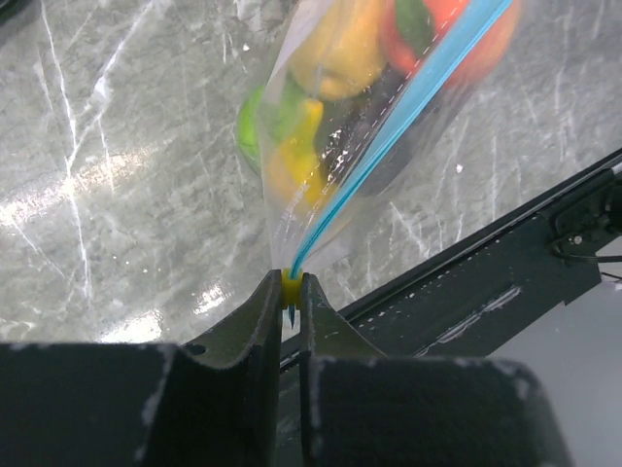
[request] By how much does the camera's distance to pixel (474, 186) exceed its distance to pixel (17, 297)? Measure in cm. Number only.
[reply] 11.8
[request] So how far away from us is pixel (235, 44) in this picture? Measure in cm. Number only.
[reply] 32.5
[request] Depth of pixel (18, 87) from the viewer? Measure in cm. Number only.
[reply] 28.1
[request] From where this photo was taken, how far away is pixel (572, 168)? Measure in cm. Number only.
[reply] 45.2
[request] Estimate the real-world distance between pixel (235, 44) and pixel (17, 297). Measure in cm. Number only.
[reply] 27.0
